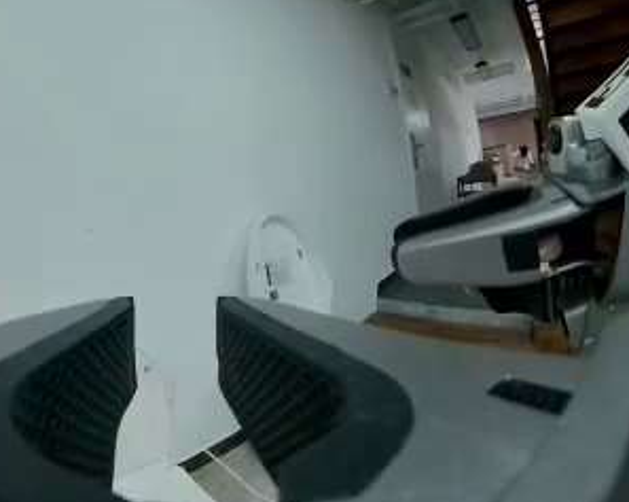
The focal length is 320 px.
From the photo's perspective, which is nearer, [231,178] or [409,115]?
[231,178]

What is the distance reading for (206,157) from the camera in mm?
1107

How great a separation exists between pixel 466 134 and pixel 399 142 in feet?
11.08

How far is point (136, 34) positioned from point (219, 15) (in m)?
0.46

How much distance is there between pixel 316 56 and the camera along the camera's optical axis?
172.3 centimetres

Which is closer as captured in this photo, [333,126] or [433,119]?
[333,126]

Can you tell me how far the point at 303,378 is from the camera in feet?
0.30

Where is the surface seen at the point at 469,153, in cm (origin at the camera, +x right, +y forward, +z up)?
(263.9, 544.4, 143.3)

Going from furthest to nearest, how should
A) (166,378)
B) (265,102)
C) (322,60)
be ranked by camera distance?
(322,60) → (265,102) → (166,378)

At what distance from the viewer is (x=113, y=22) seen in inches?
28.03

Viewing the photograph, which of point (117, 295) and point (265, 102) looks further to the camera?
point (265, 102)

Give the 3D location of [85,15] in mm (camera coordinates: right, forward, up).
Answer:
(-668, 629, 718)

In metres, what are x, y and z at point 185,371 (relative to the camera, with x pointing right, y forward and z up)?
(-0.428, 1.137, -0.461)

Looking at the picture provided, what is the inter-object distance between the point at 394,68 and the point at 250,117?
2133 mm

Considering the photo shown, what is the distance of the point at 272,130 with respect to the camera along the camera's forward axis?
1.40 m

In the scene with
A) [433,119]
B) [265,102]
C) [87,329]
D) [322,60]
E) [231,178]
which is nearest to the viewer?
[87,329]

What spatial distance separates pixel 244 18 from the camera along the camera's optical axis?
4.003 feet

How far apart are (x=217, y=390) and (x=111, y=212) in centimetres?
83.6

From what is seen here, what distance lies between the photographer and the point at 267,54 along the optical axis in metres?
1.36

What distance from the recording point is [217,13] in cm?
108.3

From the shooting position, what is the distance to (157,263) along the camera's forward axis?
986 mm

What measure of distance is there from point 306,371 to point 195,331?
1.17m

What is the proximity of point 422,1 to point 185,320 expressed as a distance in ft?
11.49
